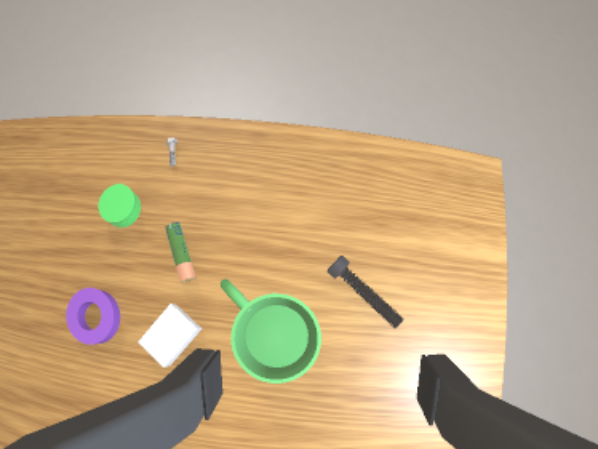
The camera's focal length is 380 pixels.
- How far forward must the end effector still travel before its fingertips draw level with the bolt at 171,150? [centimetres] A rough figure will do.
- 31 centimetres
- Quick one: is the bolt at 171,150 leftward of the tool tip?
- Yes
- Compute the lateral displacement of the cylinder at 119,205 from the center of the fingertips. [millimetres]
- Left 229 millimetres
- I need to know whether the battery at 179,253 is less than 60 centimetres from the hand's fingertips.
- Yes
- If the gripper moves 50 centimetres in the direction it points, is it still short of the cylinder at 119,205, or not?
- No
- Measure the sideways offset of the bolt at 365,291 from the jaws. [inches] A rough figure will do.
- Right 2 inches
